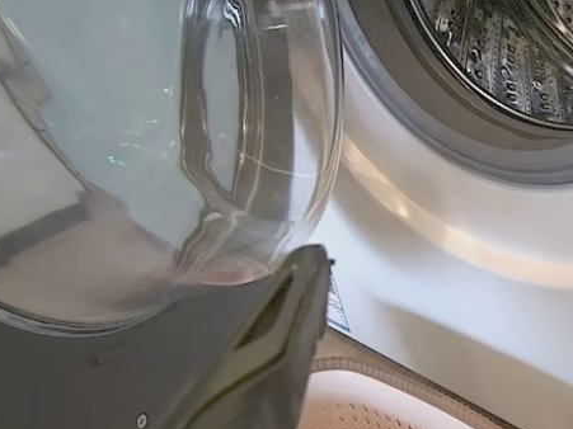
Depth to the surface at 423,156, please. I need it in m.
about 0.525 metres
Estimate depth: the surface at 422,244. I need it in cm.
about 56.3 centimetres
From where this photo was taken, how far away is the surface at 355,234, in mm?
about 641 millimetres
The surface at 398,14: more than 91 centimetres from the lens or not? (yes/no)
no
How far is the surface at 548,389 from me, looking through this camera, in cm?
about 53.7 centimetres
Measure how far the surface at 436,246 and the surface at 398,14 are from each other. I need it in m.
about 0.212 metres
